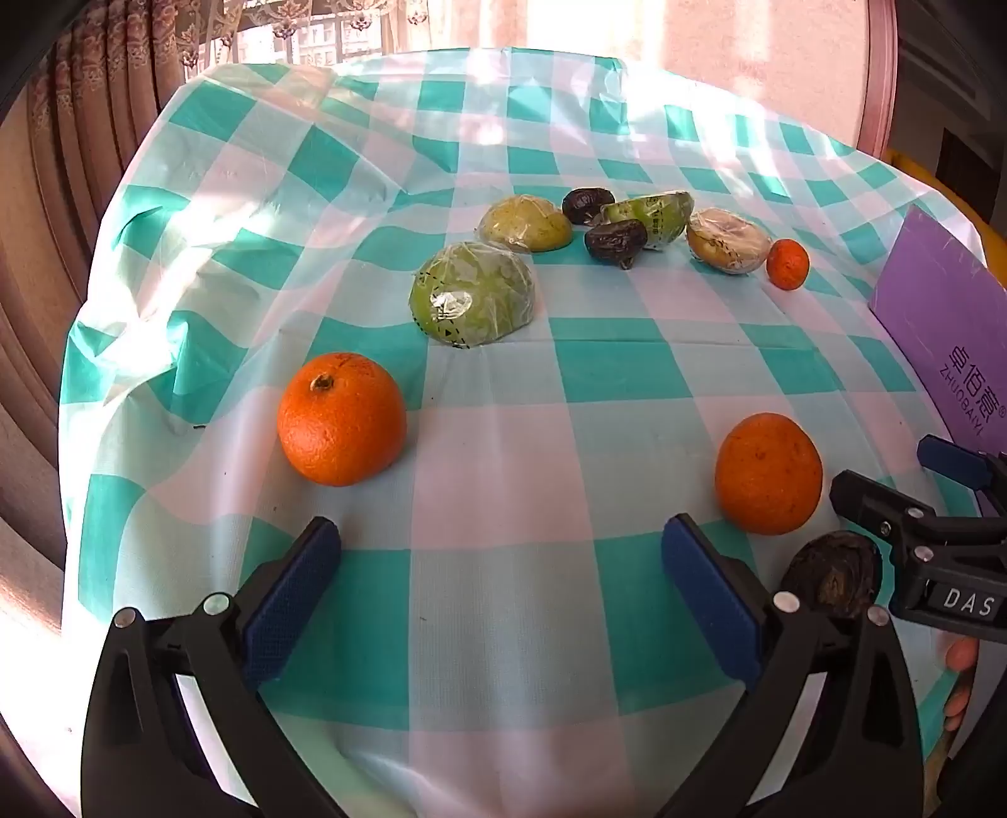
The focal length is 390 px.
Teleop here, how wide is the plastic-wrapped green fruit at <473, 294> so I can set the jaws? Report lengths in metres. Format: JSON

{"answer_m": 0.056}

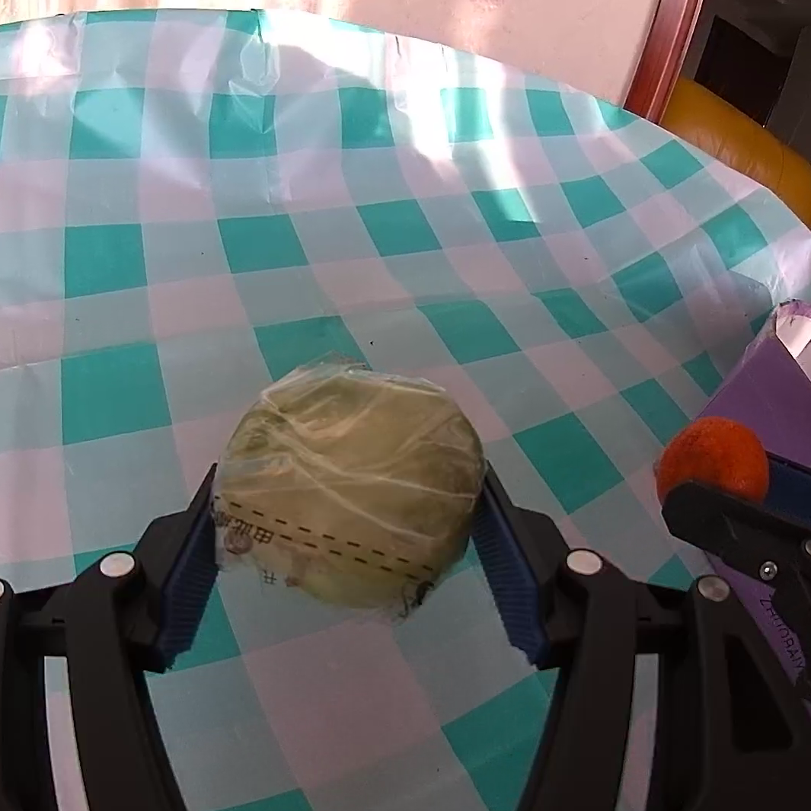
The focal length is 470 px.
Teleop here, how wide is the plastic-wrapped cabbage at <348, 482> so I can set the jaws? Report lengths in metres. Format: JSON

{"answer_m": 0.057}

